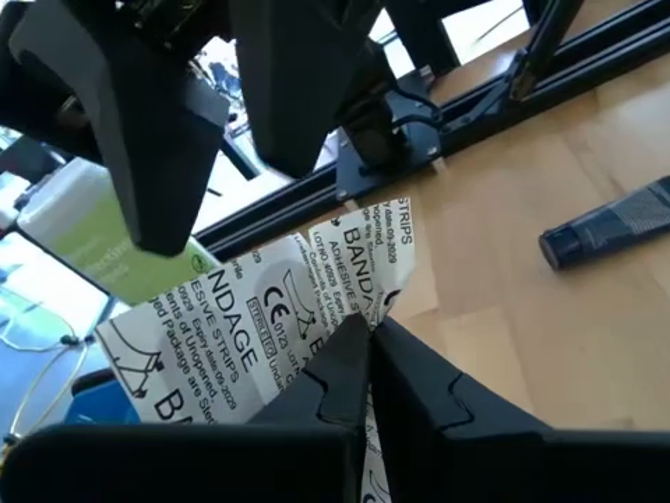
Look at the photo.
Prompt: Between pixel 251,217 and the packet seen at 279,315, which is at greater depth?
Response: Pixel 251,217 is deeper.

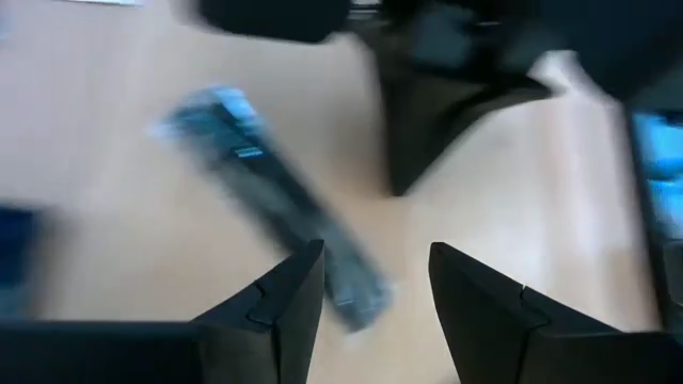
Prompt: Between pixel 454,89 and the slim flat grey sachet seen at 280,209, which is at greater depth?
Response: The slim flat grey sachet seen at 280,209 is deeper.

